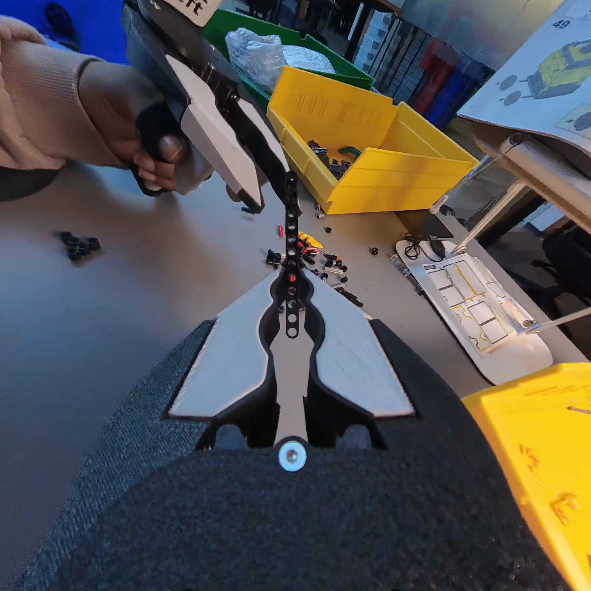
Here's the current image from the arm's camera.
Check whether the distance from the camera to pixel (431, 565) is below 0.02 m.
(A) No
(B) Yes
(A) No
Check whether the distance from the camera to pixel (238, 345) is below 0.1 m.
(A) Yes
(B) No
(A) Yes
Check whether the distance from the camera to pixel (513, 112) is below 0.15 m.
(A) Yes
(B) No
(B) No
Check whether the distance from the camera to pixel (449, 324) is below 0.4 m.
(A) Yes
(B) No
(A) Yes
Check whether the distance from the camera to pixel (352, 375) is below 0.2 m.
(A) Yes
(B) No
(A) Yes
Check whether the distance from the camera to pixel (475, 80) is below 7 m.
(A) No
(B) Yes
(B) Yes
